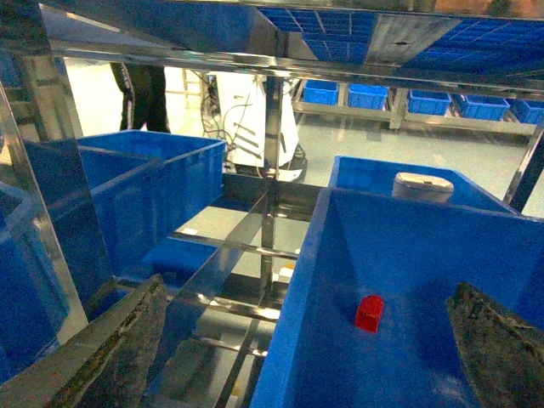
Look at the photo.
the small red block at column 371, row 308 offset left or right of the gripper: 12 cm right.
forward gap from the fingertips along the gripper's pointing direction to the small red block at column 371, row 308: 28 cm.
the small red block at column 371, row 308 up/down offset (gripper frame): 30 cm down.
